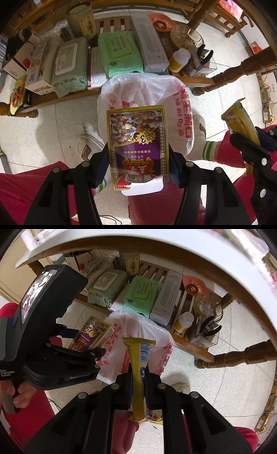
Query: In terms of distance from the camera, does the bag at (x=138, y=333) exceed the spot at (x=137, y=401)? Yes or no?
Result: Yes
Query: How far away does the yellow snack wrapper at (x=138, y=360) sit from the point where this was shot?
Result: 0.105 m
Query: Tell me the distance from the camera to the spot at (x=205, y=360).
Result: 0.375 m
Query: For this image, determine the depth of the spot at (x=117, y=418).
Result: 0.340 m
Query: How far is the spot at (x=88, y=290) from me, looking through this camera?
Result: 0.348 m
Query: I'd like to know the distance between the spot at (x=88, y=290) and the yellow snack wrapper at (x=138, y=360).
Result: 0.378 m
